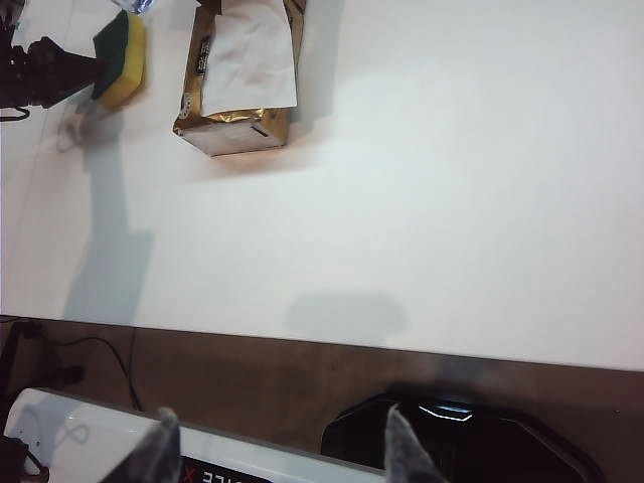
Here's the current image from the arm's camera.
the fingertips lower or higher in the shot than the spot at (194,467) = Higher.
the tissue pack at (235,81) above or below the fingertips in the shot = Above.
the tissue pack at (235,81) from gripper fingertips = 0.357 metres.
